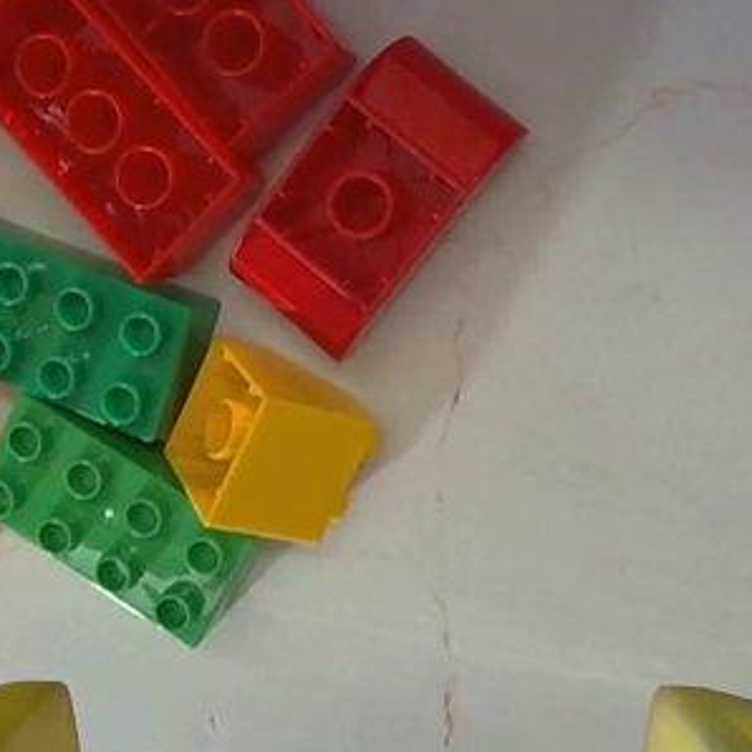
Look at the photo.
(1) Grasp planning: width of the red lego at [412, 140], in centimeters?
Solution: 3.2 cm
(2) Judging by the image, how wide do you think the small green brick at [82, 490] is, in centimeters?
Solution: 3.3 cm
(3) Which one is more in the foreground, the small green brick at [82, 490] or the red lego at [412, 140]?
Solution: the red lego
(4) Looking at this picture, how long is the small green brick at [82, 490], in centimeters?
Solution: 6.3 cm
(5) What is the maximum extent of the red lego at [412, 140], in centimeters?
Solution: 5.8 cm
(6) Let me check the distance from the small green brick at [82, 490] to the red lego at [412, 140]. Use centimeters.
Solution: 10.6 cm
